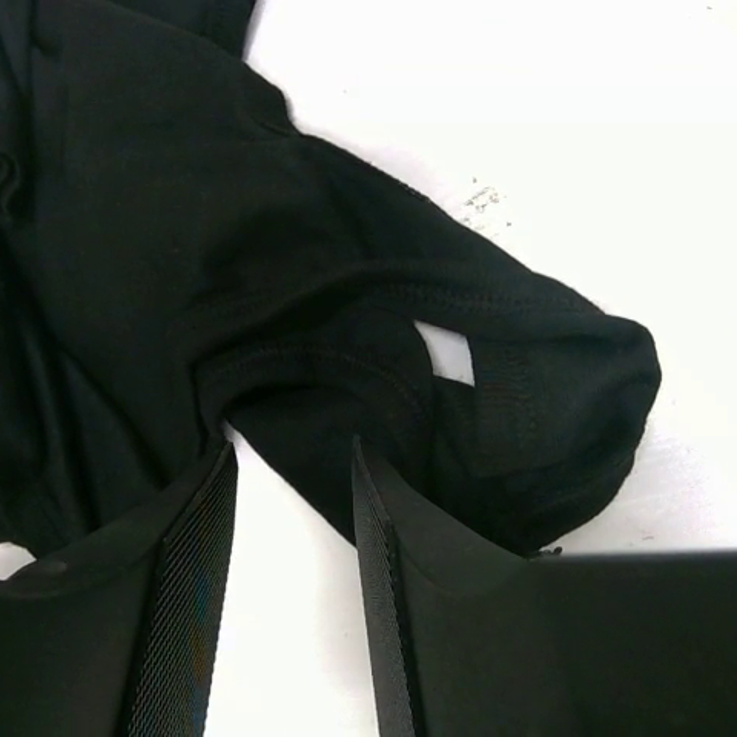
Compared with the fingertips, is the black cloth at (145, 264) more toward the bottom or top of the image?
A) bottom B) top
B)
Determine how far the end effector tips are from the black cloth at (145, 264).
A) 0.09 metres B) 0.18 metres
A)
